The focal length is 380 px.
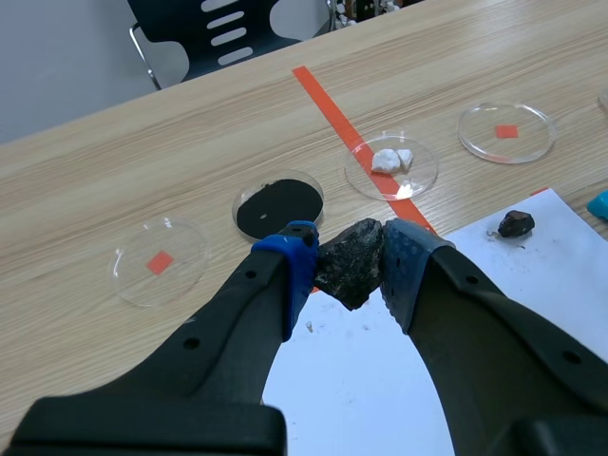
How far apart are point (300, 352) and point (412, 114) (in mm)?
289

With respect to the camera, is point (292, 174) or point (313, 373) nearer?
point (313, 373)

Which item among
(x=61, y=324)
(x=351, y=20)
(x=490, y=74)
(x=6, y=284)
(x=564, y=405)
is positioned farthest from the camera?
(x=351, y=20)

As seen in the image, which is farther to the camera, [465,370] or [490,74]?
[490,74]

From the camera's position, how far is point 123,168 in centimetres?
42.1

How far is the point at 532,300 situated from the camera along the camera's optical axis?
0.901ft

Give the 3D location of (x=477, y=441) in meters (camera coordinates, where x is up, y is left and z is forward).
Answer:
(-0.048, -0.040, 0.086)

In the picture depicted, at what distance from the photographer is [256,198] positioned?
1.205 ft

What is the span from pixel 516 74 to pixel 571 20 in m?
0.145

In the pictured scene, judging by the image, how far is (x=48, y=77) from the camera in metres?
1.140

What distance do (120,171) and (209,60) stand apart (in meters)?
0.773

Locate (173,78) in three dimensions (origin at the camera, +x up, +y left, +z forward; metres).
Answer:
(0.449, 0.383, 1.062)

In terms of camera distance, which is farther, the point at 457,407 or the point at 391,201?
the point at 391,201

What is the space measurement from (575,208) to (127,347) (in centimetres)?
38.9

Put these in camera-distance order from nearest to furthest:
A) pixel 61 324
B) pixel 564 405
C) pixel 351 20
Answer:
1. pixel 564 405
2. pixel 61 324
3. pixel 351 20

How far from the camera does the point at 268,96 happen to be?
18.43 inches

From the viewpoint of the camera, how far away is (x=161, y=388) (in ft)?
0.213

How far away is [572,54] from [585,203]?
0.782 feet

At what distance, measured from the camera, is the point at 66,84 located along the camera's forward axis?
117.3 centimetres

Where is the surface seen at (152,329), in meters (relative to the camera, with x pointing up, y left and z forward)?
(-0.076, 0.125, 0.299)

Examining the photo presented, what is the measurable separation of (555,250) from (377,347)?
0.165m

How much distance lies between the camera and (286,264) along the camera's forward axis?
112mm

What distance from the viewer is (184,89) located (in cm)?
50.1
